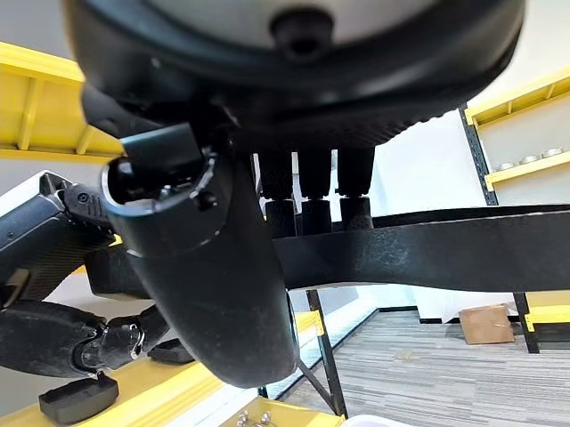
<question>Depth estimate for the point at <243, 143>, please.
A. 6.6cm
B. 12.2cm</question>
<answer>A</answer>
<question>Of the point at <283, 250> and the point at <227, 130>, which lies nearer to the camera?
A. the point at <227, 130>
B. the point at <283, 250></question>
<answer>A</answer>
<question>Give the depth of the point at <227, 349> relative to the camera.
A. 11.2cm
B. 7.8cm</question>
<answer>B</answer>
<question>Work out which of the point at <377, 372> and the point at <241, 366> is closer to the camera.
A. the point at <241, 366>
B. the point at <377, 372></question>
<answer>A</answer>
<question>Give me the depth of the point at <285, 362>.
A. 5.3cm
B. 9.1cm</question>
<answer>B</answer>
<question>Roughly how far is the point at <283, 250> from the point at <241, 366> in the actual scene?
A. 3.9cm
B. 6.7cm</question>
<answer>A</answer>
